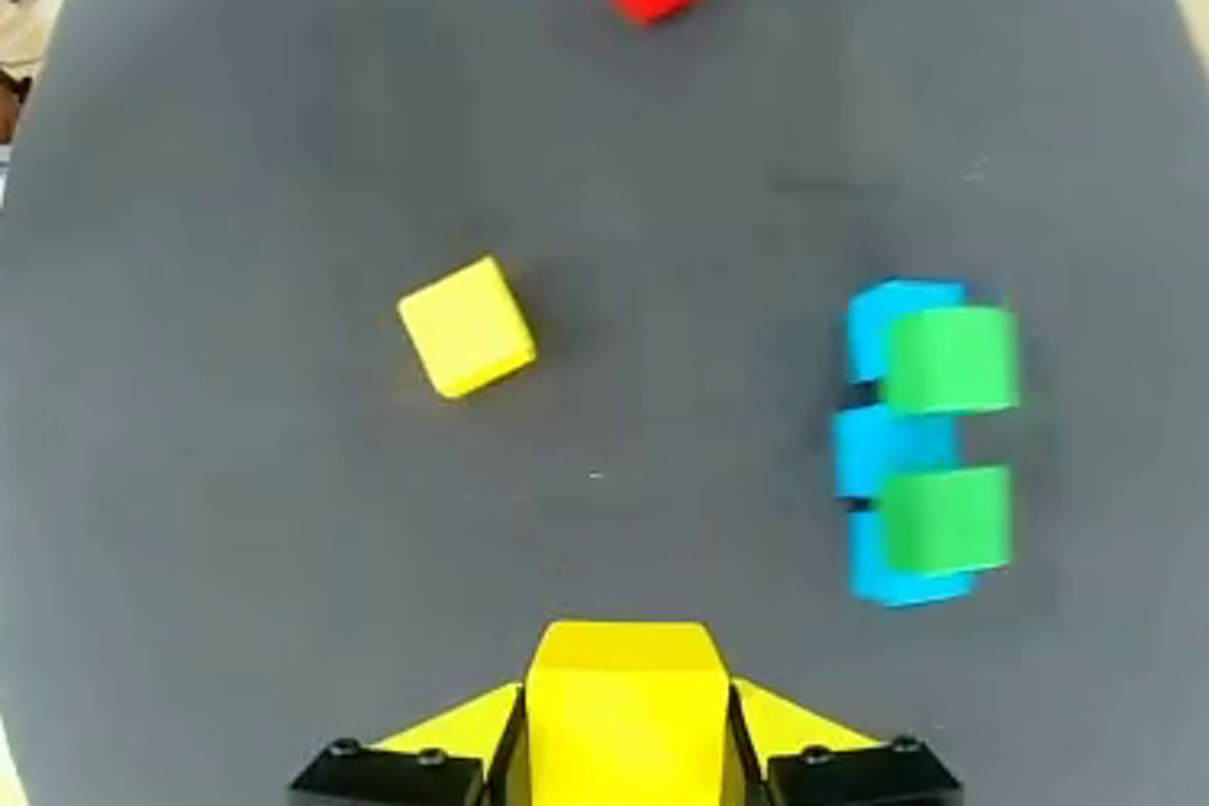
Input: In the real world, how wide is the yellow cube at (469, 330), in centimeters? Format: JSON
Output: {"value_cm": 3.2}
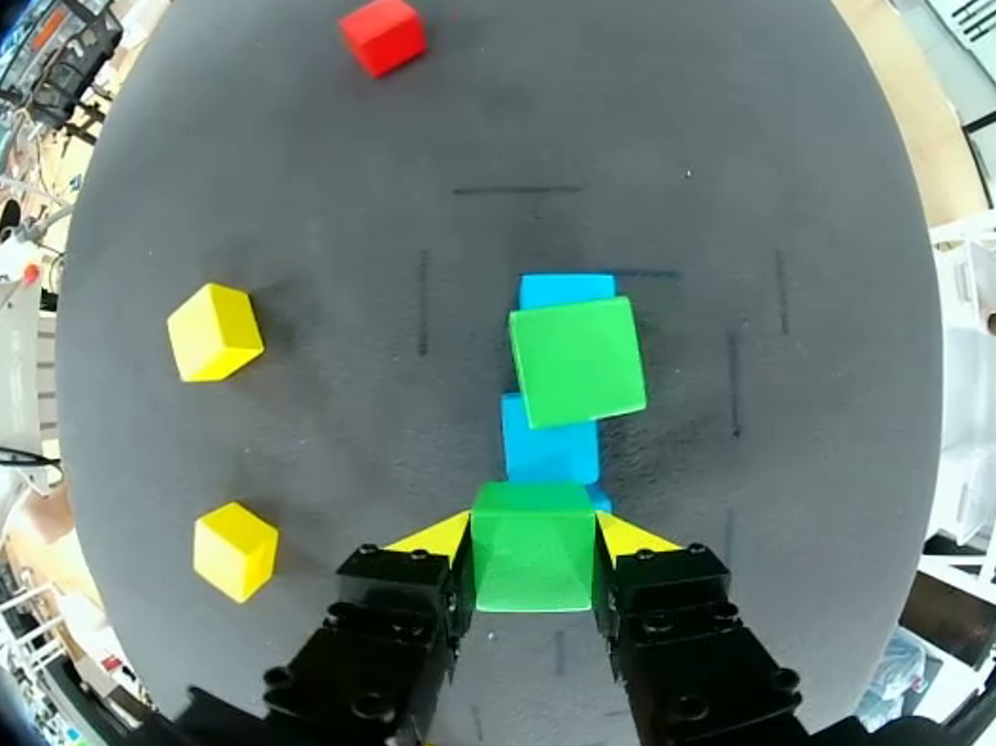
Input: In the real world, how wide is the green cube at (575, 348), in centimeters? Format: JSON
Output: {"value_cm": 3.0}
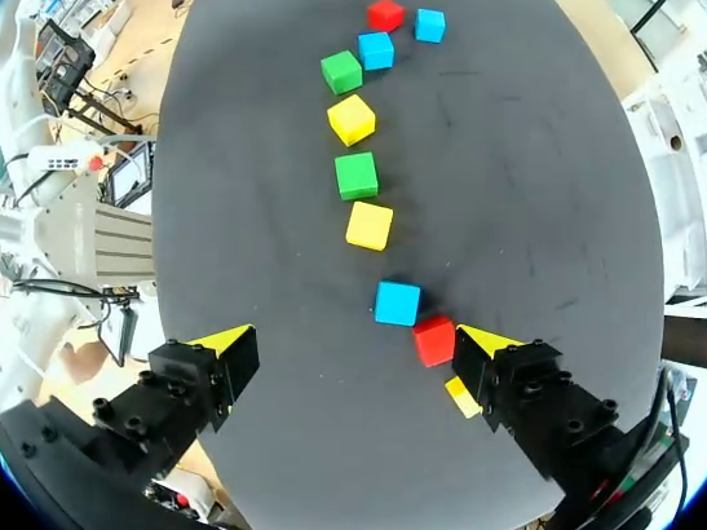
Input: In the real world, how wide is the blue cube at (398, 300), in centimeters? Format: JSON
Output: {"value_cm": 3.1}
